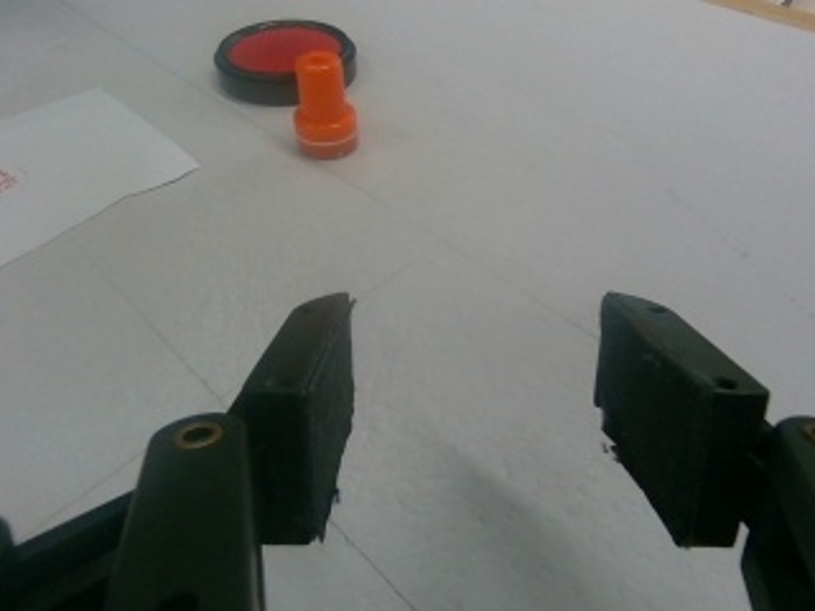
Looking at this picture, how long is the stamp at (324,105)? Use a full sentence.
At full length, the stamp at (324,105) measures close to 42 millimetres.
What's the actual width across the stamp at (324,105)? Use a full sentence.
For the stamp at (324,105), the width is 21 millimetres.
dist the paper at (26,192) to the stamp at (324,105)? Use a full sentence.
The distance from the paper at (26,192) to the stamp at (324,105) is 121 millimetres.
